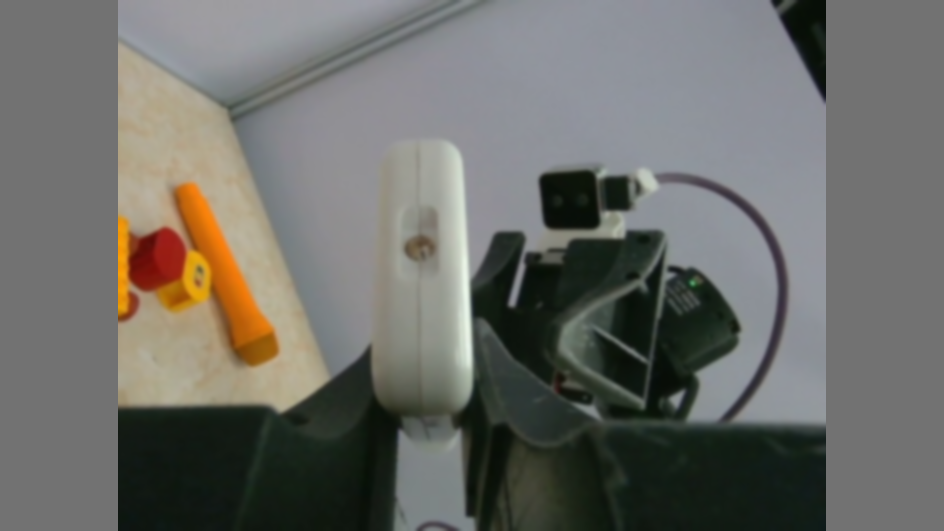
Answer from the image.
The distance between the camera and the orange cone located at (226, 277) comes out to 543 mm.
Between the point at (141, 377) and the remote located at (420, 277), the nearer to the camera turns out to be the remote located at (420, 277).
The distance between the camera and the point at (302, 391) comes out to 670 mm.
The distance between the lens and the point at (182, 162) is 597 mm.
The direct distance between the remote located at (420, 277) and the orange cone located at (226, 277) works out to 538 mm.
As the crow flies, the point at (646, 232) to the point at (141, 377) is 421 mm.
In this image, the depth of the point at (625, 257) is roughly 269 mm.
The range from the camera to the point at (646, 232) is 285 mm.
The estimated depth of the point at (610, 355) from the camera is 248 mm.
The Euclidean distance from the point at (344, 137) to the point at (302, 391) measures 452 mm.
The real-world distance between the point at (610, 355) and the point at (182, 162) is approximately 598 mm.
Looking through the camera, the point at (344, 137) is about 854 mm away.
